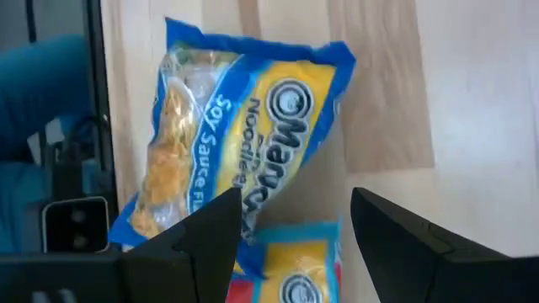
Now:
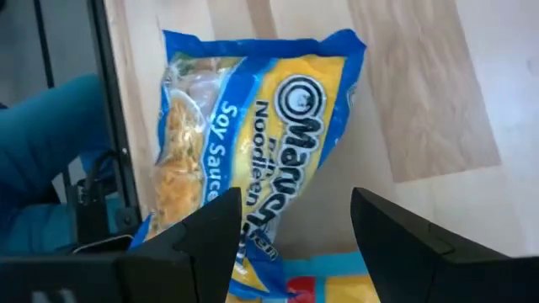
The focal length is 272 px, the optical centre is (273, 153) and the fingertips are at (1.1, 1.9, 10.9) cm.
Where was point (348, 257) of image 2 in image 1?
[307, 226]
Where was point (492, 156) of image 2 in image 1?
[429, 159]
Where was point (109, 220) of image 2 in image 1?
[84, 183]
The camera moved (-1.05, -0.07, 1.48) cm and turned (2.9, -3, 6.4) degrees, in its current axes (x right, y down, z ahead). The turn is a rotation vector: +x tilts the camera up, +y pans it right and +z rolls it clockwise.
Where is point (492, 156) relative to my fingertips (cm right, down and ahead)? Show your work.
Match in image 1: (429, 159)
Lens distortion: small
Without the rotation = (429, 159) rotated by (-2.9, 3, -6.4) degrees = (449, 154)
Shift in x = 449 - 492 = -43 px
Pixels from centre = 449 - 273 = 176 px
Depth = (focal length * move right - pixels from centre * move ahead) / shift = (272 * (-1.05) - 176 * 1.48) / (-43) = (-285.6 - 260.48) / (-43) = -546.08 / (-43) = 12.7 cm
Right of the camera ≈ 10.4 cm
Down from the camera ≈ 0.1 cm
From the fingertips = (right, down, depth) - fingertips = (10.4, 0.1, 12.7) - (1.1, 1.9, 10.9) = (9.3, -1.8, 1.8) cm
Between the fingers? no
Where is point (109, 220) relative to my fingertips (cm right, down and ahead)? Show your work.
Match in image 1: (84, 183)
Lens distortion: small
Without the rotation = (84, 183) rotated by (-2.9, 3, -6.4) degrees = (108, 215)
Shift in y = 215 - 220 = -5 px, too small to triangulate
Depth by eye ≈ 21.0 cm
Right of the camera = (x - centre x) * depth / focal length = (109 - 273) * 21.0 / 272 = -12.7 cm
Down from the camera = (y - centre y) * depth / focal length = (220 - 153) * 21.0 / 272 = 5.2 cm
From the fingertips = (right, down, depth) - fingertips = (-12.7, 5.2, 21.0) - (1.1, 1.9, 10.9) = (-13.8, 3.3, 10.1) cm
Between the fingers? no
